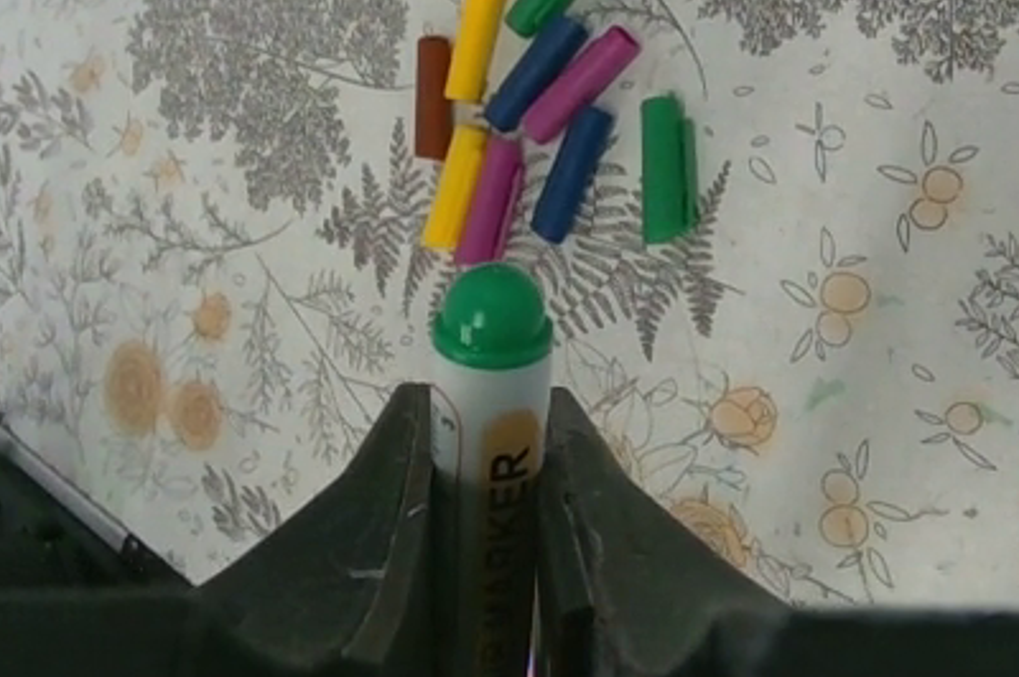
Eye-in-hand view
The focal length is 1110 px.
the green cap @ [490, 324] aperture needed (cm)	1
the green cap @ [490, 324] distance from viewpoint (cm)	11
